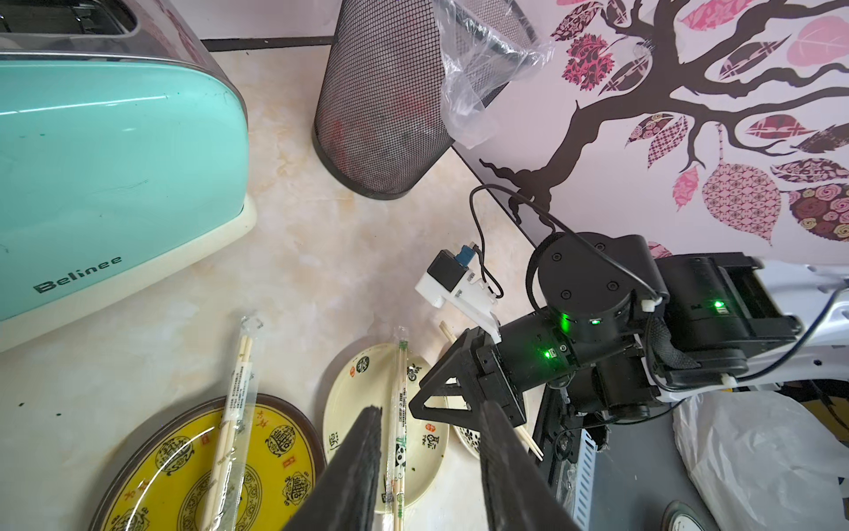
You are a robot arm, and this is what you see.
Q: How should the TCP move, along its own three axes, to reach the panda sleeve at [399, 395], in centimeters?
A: Shift 3.1 cm to the left, 19.6 cm down and 17.0 cm forward.
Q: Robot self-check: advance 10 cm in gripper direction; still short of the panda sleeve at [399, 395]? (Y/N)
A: Y
